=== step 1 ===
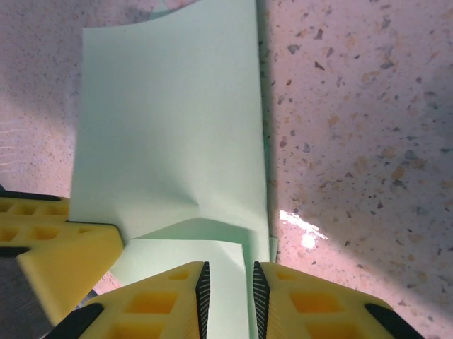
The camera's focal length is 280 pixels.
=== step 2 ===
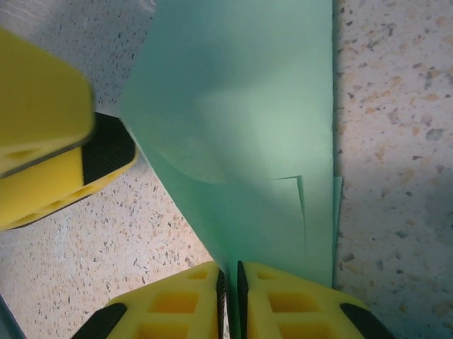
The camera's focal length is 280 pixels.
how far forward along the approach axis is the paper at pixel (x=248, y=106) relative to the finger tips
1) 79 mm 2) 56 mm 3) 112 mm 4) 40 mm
4
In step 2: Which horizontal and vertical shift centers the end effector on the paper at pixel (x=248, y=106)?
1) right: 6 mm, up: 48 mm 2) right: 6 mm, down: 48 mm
1
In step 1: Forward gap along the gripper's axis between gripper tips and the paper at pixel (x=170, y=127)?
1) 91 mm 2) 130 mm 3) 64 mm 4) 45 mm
3
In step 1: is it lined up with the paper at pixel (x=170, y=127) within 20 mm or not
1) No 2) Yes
1
